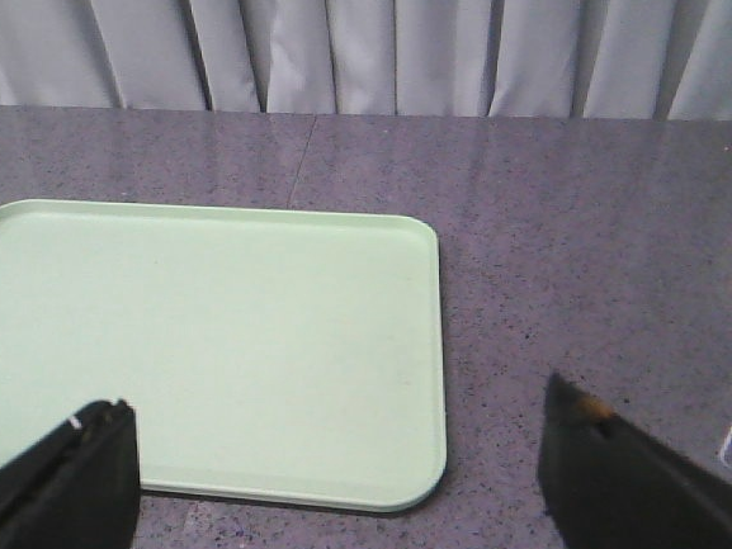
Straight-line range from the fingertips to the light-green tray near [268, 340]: 0.30 m.
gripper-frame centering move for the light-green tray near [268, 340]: 0.04 m to the left; 0.12 m down.
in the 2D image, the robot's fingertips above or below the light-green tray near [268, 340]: Below.
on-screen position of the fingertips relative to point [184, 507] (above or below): Above.
